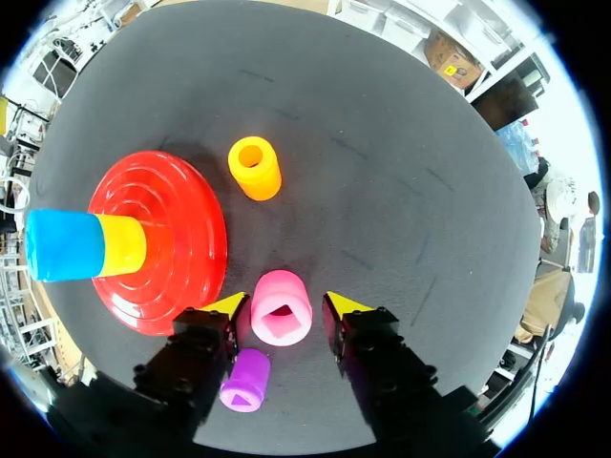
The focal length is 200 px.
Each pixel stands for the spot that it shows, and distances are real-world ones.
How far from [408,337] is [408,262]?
7.7cm

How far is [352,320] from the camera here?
75mm

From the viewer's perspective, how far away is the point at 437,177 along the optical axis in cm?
15.8

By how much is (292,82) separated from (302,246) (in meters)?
0.153

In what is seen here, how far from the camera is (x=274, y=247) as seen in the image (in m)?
0.152

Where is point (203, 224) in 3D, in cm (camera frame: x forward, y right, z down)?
(13.6, -6.5, 0.1)

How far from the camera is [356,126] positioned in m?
0.159

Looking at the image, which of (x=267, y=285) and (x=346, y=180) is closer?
(x=267, y=285)

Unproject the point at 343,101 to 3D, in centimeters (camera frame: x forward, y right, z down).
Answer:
(16.0, 4.6, -11.3)

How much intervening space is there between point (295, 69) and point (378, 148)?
0.116 meters

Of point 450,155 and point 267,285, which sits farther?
point 450,155

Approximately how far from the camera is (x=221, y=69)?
160 mm

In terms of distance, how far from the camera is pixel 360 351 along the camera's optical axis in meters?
0.061

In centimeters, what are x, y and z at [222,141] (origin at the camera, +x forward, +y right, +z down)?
(15.6, -6.1, -7.0)

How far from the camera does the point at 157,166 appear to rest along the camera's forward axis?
132mm

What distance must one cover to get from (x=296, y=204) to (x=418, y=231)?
111 millimetres

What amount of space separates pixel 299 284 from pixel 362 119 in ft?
0.492

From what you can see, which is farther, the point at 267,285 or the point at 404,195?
the point at 404,195

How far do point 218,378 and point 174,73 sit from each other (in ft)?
0.928

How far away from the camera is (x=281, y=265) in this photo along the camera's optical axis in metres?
0.152

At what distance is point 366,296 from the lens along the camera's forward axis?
0.497 ft
